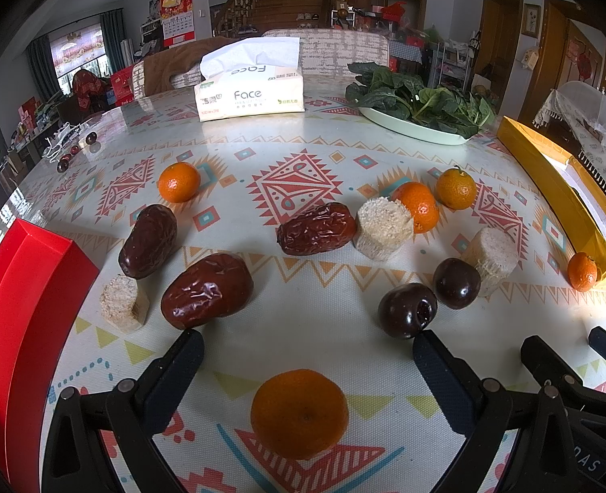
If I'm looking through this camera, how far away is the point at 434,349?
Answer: Estimated at 8.1 centimeters.
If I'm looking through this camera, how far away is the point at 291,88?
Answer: Estimated at 25.0 centimeters.
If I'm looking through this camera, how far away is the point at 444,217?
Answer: Estimated at 16.1 centimeters.
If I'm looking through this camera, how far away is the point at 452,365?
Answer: Estimated at 6.9 centimeters.
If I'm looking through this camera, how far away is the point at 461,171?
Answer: Estimated at 15.2 centimeters.
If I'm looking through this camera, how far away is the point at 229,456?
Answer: Estimated at 7.4 centimeters.
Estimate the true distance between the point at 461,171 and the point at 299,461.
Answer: 20.4 centimeters
